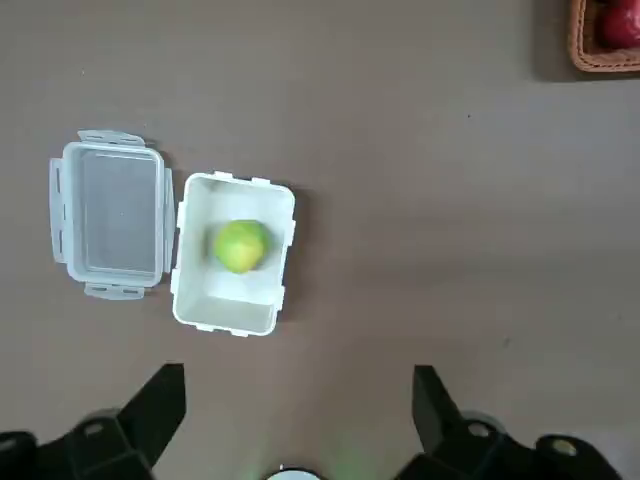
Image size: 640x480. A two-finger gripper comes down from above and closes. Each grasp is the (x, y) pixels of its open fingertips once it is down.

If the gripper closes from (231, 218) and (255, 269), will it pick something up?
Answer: Yes

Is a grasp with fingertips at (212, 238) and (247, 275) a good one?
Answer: No

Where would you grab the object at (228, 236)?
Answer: [[220, 225], [263, 262]]

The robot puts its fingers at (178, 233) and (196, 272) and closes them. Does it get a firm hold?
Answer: No

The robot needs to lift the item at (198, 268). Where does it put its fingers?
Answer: [[167, 260], [207, 245]]

